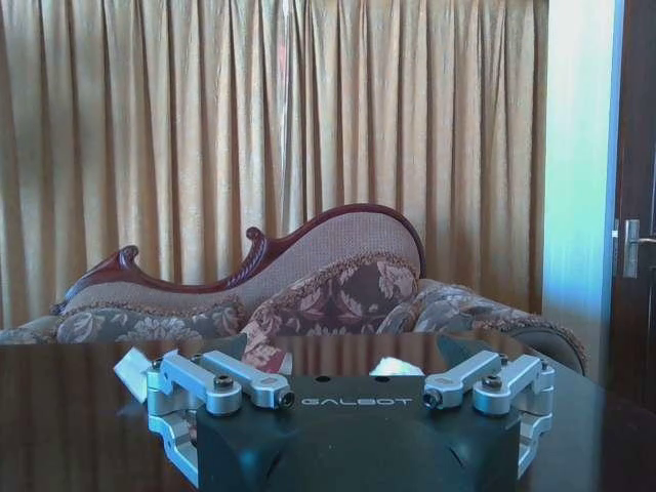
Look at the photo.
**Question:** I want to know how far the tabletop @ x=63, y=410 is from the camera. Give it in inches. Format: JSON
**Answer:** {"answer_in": 17.2}

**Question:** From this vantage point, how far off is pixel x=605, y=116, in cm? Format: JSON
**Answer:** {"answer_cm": 170.2}

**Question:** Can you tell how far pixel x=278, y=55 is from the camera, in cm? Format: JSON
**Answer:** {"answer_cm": 231.2}

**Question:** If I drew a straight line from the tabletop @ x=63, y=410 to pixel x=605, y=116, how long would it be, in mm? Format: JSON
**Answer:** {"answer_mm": 2093}

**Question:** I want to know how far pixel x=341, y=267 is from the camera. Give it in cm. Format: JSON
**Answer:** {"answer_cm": 164.6}

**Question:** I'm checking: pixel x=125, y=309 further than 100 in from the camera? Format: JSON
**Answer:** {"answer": false}

